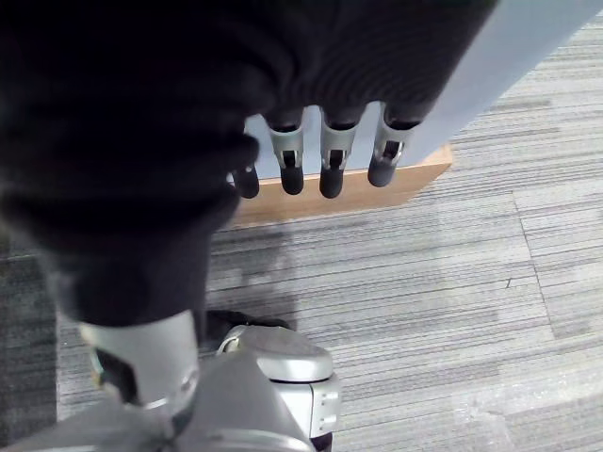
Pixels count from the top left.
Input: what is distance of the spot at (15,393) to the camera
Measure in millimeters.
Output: 463 millimeters
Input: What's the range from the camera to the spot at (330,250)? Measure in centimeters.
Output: 55.6 centimeters
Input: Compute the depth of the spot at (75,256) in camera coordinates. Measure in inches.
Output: 2.9 inches
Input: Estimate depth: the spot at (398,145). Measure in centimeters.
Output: 18.2 centimeters
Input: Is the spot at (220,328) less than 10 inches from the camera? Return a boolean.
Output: false
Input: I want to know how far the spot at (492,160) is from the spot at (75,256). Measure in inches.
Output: 28.6 inches
